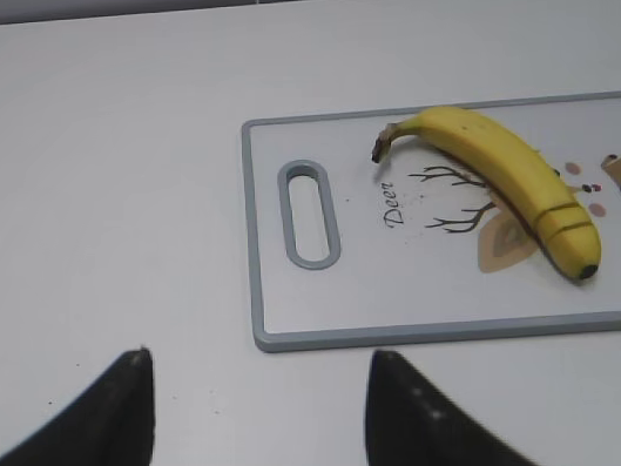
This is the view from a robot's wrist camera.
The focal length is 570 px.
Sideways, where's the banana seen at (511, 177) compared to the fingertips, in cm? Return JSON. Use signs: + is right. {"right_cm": 18.4}
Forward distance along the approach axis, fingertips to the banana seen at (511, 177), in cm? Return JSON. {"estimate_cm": 30.4}
